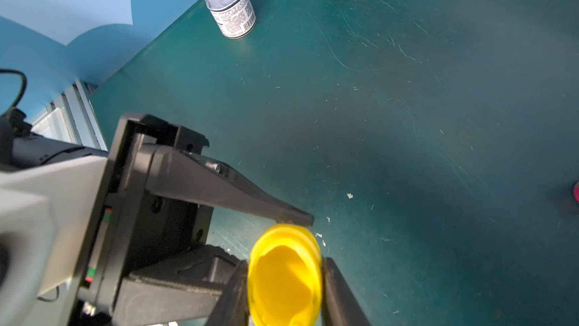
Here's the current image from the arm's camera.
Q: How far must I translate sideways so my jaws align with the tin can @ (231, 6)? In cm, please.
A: Left by 8.9 centimetres.
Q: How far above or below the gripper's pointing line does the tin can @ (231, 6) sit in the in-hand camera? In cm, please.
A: Up by 11.6 centimetres.
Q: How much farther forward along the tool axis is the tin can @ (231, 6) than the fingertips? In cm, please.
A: 37.4 centimetres.
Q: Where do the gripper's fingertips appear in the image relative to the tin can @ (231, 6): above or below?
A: Below.
